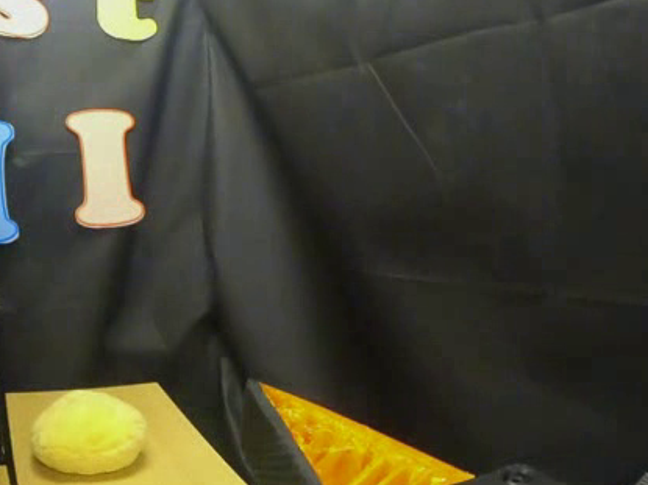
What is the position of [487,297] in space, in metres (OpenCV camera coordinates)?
(0.218, 0.082, 0.630)

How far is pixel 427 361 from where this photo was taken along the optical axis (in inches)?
28.12

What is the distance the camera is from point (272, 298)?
1.048 m

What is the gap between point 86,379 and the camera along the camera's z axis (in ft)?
3.761

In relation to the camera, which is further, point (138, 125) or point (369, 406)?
point (138, 125)

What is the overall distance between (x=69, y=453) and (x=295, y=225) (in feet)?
2.102

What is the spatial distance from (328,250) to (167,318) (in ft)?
1.813

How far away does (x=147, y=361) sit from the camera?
123.1 cm

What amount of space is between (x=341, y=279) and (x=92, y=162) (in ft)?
2.247

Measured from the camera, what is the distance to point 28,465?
613mm

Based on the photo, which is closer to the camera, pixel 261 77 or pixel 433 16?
pixel 433 16

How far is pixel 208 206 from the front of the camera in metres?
1.217

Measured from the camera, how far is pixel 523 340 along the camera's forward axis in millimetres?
587

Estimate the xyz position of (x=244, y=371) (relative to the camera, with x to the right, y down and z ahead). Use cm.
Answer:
(-16.0, 33.0, 109.5)

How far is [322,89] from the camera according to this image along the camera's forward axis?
876 mm

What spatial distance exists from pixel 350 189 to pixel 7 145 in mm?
785

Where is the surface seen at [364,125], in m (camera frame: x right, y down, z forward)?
(0.073, -0.206, 0.796)

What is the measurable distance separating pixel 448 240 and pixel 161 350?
34.10 inches

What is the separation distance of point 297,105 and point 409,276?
44.0cm

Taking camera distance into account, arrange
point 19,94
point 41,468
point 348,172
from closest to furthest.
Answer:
point 41,468 < point 348,172 < point 19,94

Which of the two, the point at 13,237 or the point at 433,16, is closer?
the point at 433,16

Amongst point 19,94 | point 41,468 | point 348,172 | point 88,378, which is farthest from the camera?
point 88,378

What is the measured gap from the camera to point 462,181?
0.647 m
